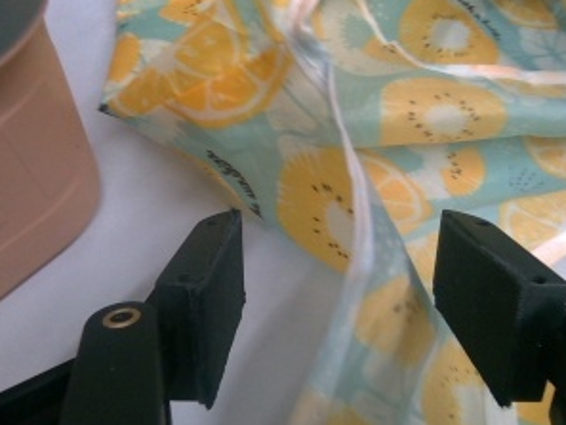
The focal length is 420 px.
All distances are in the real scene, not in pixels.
Input: How far would I have to move to get from the point at (458, 218) to the point at (302, 71) in a straight line? Tell me briefly.
Output: Around 5.2 centimetres, point to point.
Input: how far between the point at (485, 149) and the point at (29, 172)
Tell me briefly.
Output: Estimated: 15.9 centimetres.
Input: Compare the depth of the point at (302, 71) and the point at (557, 4). Which is farther? Tell me briefly.
Output: The point at (557, 4), it's more distant.
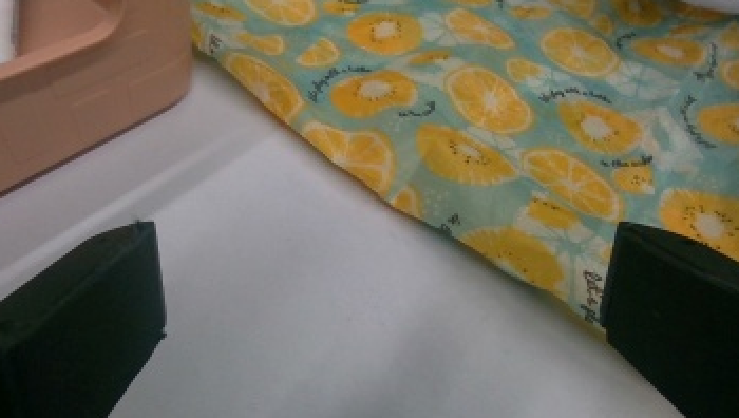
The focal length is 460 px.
Input: How far would I have to move to get from the point at (362, 24) to the point at (653, 338) in a straight line? Tell me briefly.
Output: Around 25.7 centimetres, point to point.
Input: how far between the point at (391, 9) and the point at (258, 243)
Tell me briefly.
Output: Estimated: 20.6 centimetres.
Input: Compare the depth of the point at (362, 24) and the point at (731, 378). Which is farther? Tell me briefly.
Output: The point at (362, 24), it's more distant.
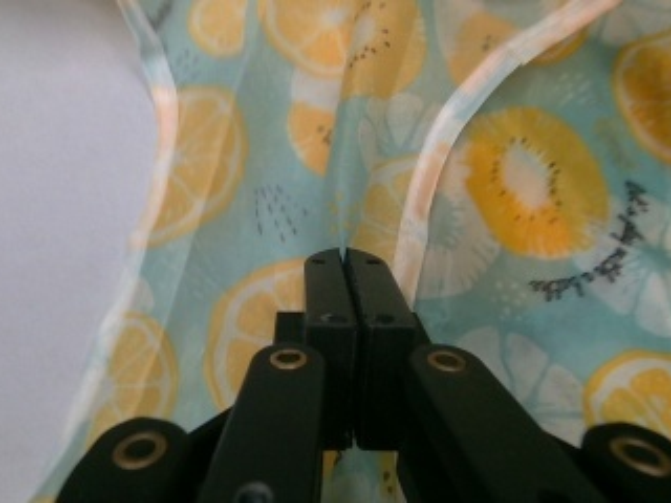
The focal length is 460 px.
Input: How far would I have to move to get from the point at (474, 200) to the point at (460, 265) in a straight line? Tell me briefly.
Output: Around 2.0 centimetres, point to point.
Input: how far between the point at (258, 246) and the point at (628, 315)
Tell me briefly.
Output: Estimated: 9.8 centimetres.
